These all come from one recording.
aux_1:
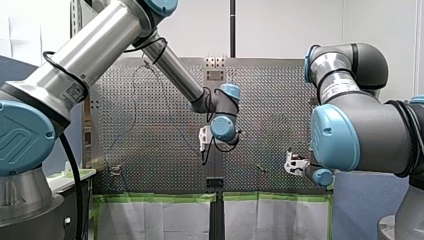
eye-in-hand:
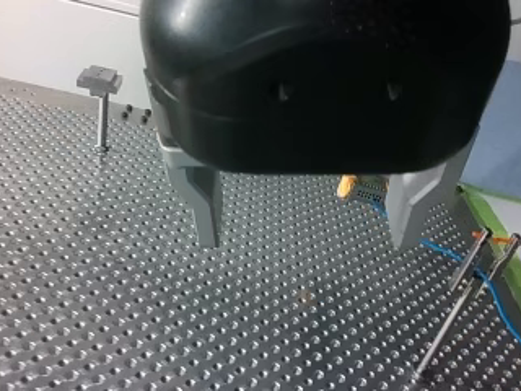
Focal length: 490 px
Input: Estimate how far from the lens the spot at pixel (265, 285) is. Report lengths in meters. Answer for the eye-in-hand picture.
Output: 0.516
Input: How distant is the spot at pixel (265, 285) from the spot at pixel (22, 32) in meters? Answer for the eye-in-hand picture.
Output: 1.024
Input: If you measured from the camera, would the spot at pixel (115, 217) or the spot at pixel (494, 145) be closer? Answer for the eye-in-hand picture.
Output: spot at pixel (115, 217)
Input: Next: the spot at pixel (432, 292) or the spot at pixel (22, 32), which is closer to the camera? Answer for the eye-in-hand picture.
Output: spot at pixel (432, 292)
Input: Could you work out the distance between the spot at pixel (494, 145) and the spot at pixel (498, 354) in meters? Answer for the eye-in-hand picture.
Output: 0.539
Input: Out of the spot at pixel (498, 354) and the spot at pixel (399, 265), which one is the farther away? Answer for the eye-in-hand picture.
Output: spot at pixel (399, 265)
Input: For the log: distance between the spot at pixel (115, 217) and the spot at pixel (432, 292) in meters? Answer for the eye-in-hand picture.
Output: 0.374
